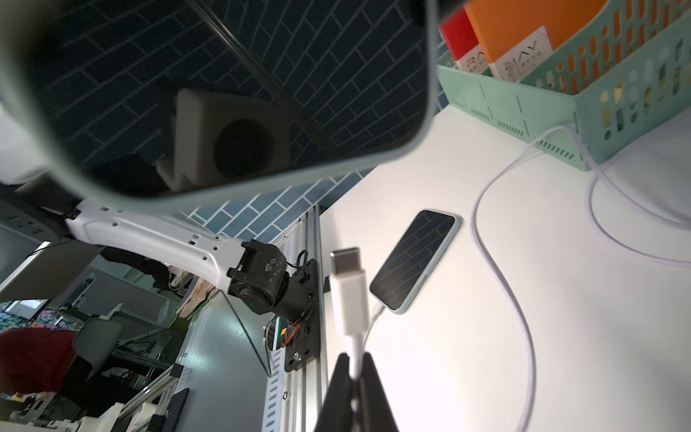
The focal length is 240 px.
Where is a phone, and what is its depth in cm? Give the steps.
Position in the image: (418, 251)
Edge pixels: (383, 303), (444, 213)
Size in pixels = sqrt((444 - 383)^2 + (303 - 213)^2) = 109 px
Actual size ≈ 14.8 cm
Depth = focal length * actual size / size in pixels = 240 * 14.8 / 109 = 32.6 cm
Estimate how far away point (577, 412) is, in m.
0.173
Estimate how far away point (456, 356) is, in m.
0.243
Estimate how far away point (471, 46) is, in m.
0.369
